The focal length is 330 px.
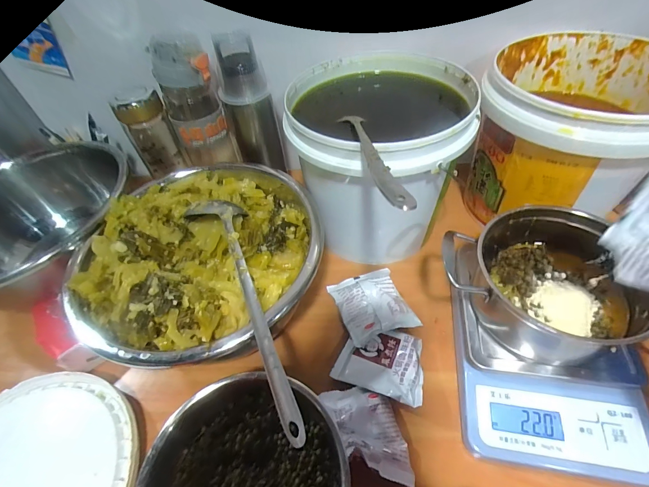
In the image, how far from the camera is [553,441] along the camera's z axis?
0.293 m

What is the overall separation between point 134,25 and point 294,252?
0.366 meters

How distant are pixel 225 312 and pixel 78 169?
32.7 centimetres

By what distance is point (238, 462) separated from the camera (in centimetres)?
28.3

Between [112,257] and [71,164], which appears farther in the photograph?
[71,164]

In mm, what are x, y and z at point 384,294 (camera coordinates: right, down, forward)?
(72, 61, 394)

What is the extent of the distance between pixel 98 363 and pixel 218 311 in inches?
8.22

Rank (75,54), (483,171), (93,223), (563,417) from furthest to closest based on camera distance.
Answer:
(75,54), (483,171), (93,223), (563,417)

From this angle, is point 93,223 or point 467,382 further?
point 93,223

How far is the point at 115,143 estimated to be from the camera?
0.555m

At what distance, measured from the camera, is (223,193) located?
43.1 centimetres

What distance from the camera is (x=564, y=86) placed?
1.490 ft

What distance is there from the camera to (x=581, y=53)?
42.6 centimetres

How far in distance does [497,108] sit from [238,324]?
35.7 centimetres

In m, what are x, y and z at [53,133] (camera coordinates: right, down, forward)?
(-0.421, -0.171, 0.510)

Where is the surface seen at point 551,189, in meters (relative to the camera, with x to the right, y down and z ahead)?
(0.254, -0.061, 0.367)

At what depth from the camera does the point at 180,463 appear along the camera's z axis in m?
0.282

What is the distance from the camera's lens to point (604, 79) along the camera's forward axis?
428mm

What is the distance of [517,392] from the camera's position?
12.51 inches

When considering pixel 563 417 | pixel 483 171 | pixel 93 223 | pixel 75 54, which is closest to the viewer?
pixel 563 417

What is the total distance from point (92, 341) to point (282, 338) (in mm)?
211

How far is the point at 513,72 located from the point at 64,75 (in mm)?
628

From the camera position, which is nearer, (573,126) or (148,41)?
(573,126)
